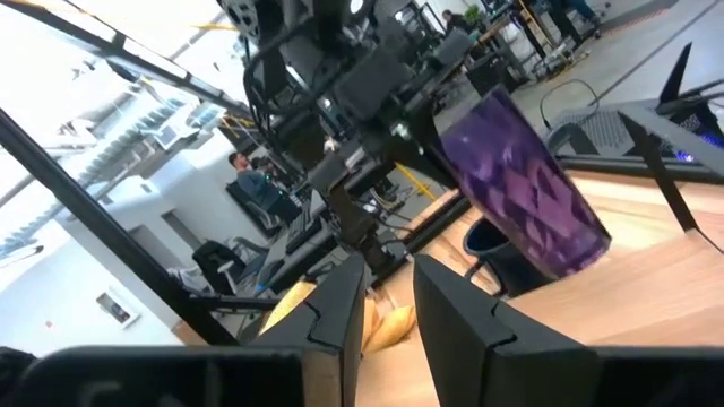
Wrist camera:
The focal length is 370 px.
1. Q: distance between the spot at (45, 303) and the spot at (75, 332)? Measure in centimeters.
50.4
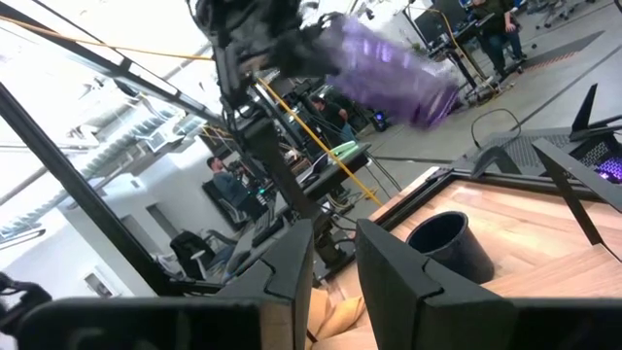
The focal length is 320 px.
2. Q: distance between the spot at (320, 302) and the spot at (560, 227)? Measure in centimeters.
41.5
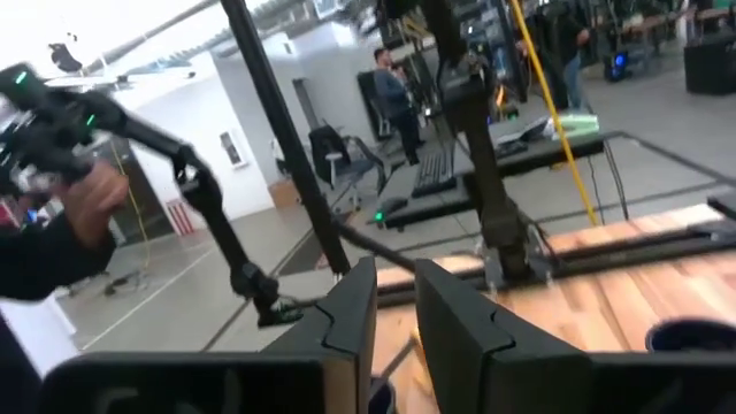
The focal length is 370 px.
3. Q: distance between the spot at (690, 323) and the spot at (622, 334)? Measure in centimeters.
13.2
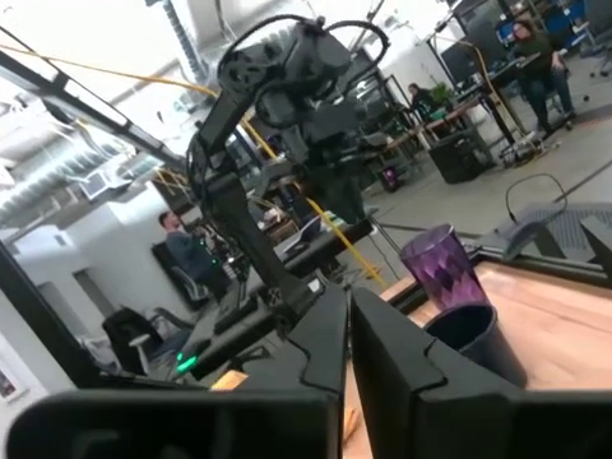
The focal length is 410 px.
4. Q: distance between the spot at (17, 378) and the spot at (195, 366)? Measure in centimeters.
472.4
